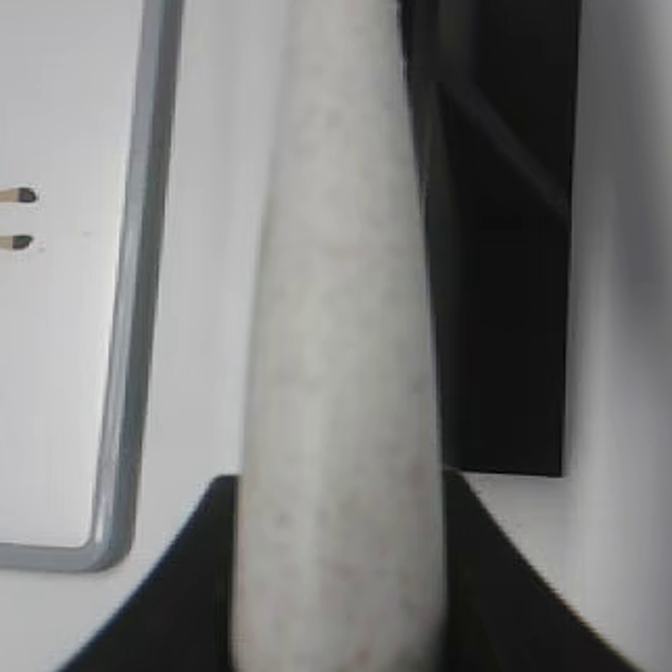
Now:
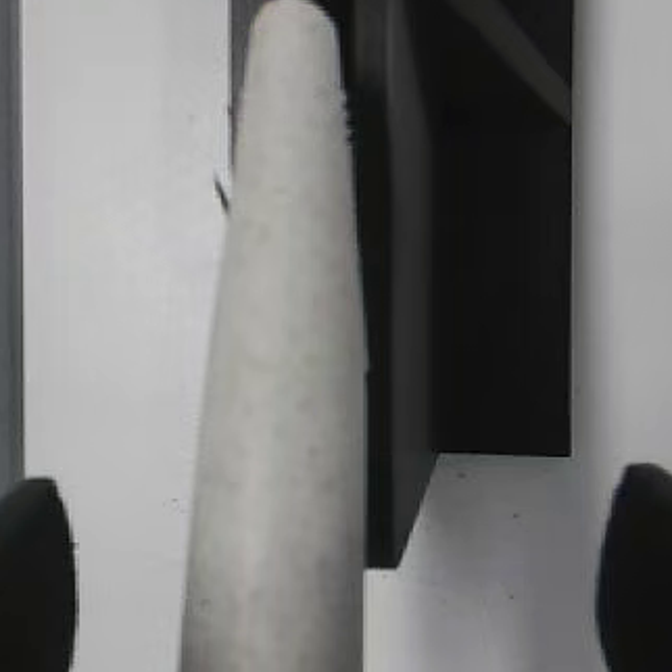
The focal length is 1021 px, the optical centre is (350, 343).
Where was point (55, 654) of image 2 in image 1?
on the gripper
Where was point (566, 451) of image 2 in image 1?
[559, 470]
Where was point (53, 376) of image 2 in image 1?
[171, 404]
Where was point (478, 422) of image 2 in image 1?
[494, 448]
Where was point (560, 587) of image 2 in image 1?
[555, 583]
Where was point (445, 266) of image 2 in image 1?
[472, 328]
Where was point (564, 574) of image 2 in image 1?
[559, 573]
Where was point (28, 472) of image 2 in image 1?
[145, 478]
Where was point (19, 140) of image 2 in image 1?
[162, 230]
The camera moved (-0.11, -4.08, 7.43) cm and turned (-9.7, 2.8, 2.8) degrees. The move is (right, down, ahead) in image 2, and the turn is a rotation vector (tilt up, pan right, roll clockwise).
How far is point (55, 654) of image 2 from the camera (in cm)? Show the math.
Same point in image 1: it moves with the camera, so can't triangulate
Depth ~ 11.4 cm
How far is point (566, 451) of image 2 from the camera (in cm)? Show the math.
Same point in image 1: (559, 470)
Lens distortion: small
Without the rotation = (559, 470) rotated by (9.7, -2.8, -2.8) degrees = (508, 287)
Disparity in y = 287 - 451 = -164 px
Pixels from centre = 287 - 343 = -56 px
Depth = (focal length * move down - pixels from centre * move ahead) / disparity = (1021 * (-4.08) - (-56) * 7.43) / (-164) = (-4165.68 - (-416.08)) / (-164) = -3749.6 / (-164) = 22.9 cm
